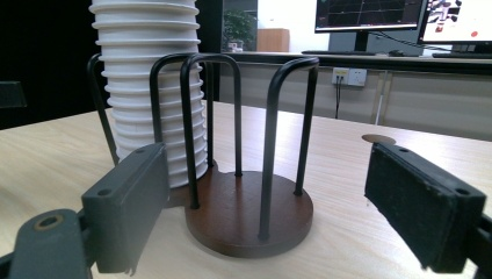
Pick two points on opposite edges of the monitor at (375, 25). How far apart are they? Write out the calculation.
Actual size ≈ 58.7 cm
Endpoints: (316, 25), (417, 25)
Size in the image = 417 − 316 = 101 px
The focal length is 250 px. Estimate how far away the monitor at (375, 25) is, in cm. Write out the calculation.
Depth = focal length × actual size ÷ size in the image = 250 × 58.7 ÷ 101 = 145.3 cm
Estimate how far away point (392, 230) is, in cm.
19.9
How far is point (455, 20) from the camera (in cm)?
128.2
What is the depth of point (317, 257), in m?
0.17
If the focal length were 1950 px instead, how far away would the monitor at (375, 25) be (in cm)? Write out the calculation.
Depth = focal length × actual size ÷ size in the image = 1950 × 58.7 ÷ 101 = 1133.3 cm
